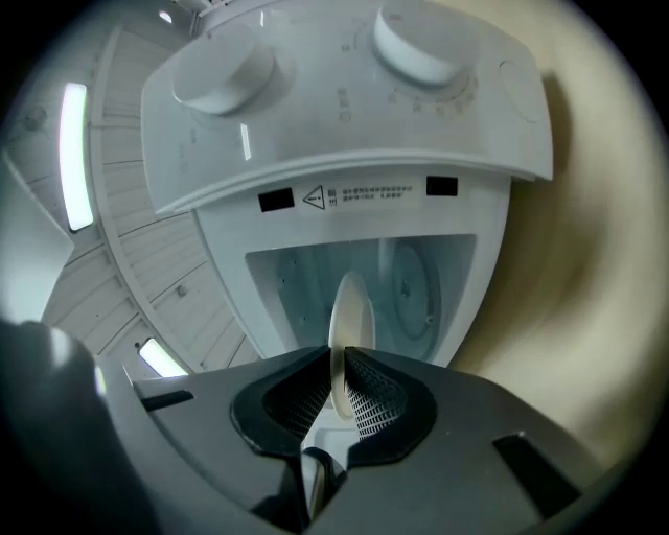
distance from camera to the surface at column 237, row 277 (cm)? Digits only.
11.7

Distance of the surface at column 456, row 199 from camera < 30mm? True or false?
false

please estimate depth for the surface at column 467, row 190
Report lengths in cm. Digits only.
7.6

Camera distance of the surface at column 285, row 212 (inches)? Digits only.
3.6

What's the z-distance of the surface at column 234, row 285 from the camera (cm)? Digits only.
12.1

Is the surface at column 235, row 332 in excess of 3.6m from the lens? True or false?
false

